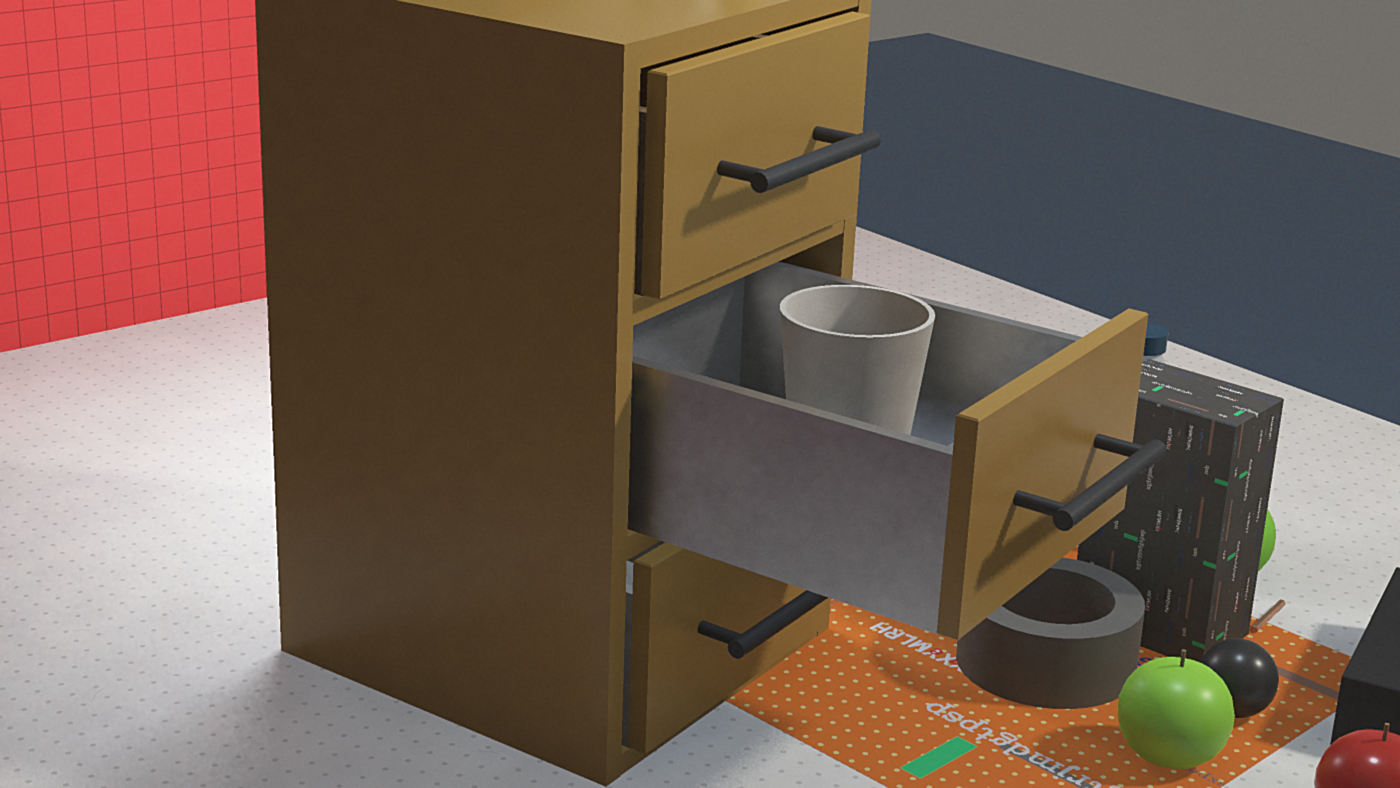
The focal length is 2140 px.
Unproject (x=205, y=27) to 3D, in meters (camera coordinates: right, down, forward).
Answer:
(-0.414, -0.307, 1.789)

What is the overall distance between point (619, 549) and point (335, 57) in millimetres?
304

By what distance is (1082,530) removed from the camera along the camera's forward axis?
115.0cm

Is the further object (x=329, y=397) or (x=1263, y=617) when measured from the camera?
(x=1263, y=617)

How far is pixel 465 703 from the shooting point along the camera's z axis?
4.043 ft

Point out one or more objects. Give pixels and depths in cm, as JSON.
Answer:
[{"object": "ball", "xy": [1244, 674], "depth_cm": 125.6}, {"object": "box", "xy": [1194, 509], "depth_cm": 130.8}]

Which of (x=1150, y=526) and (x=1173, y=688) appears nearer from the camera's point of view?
(x=1173, y=688)

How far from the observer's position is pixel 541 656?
1.185 metres

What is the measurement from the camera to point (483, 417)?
115.8 cm

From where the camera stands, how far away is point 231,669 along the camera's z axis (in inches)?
50.85

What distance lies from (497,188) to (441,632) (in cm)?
27.6

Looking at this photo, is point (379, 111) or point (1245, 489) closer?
point (379, 111)

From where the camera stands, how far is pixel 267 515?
1.493 m

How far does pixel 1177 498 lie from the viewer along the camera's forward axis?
131.4 cm

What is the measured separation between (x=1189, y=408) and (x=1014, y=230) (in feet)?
13.530

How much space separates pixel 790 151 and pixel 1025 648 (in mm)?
338

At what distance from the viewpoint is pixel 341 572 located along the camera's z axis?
4.139 feet

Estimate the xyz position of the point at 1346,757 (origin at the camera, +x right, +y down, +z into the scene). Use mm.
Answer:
(346, 195, 1145)
